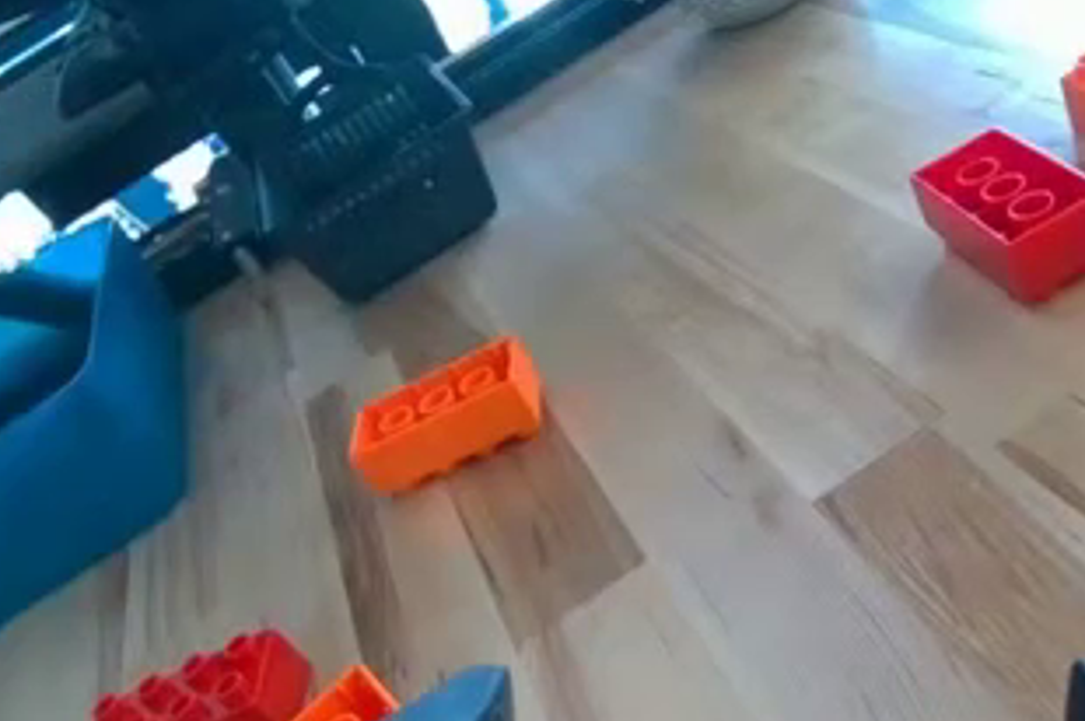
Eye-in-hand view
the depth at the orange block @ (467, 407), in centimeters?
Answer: 37.8 centimeters
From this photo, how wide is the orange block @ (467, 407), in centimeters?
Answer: 3.4 centimeters
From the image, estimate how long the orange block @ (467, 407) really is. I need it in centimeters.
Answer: 6.8 centimeters
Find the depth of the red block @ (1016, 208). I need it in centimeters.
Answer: 32.3 centimeters
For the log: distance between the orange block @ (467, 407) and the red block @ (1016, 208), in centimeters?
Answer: 18.4 centimeters
